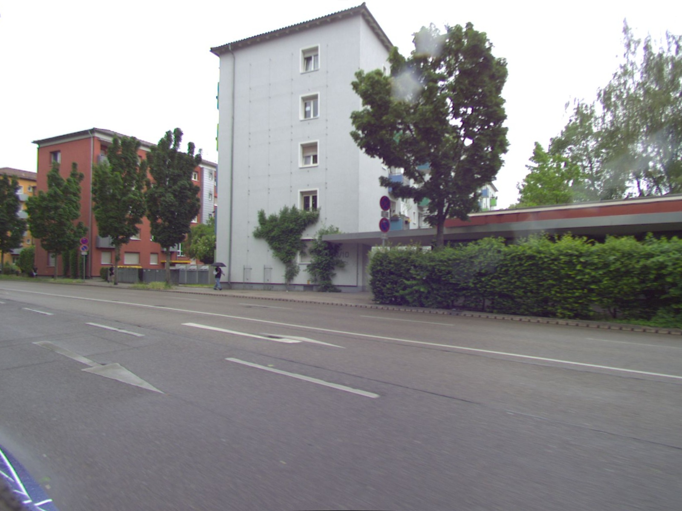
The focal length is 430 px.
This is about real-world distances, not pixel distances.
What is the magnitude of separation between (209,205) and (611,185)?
46796 millimetres

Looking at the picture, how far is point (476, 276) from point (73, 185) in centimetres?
4069

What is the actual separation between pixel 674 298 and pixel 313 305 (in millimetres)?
11680

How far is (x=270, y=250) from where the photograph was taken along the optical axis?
84.9 ft

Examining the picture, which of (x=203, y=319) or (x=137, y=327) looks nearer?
(x=137, y=327)

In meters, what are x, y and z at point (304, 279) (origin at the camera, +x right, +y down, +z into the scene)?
(-2.09, 1.35, 24.68)

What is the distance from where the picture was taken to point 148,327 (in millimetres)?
10084

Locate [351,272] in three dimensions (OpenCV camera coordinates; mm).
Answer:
(595, 910, 23348)

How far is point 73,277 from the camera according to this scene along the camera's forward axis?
148 feet

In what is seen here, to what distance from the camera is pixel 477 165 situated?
14.4 m

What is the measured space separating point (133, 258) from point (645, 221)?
48880mm

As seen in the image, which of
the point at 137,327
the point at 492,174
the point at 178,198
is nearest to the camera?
the point at 137,327

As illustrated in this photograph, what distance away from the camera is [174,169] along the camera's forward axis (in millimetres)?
28436

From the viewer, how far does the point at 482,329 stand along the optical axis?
998cm

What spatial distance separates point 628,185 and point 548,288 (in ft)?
75.4

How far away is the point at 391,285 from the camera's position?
16.0 metres

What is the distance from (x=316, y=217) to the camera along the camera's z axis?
2429 cm

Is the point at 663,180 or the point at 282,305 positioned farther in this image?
the point at 663,180

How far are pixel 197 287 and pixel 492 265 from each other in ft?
73.9

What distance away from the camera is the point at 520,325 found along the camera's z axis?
37.1 ft

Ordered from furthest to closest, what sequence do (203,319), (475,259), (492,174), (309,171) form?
1. (309,171)
2. (492,174)
3. (475,259)
4. (203,319)

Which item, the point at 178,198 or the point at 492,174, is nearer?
the point at 492,174

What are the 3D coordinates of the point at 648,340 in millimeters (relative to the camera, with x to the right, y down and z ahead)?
(6288, 1699, 8643)
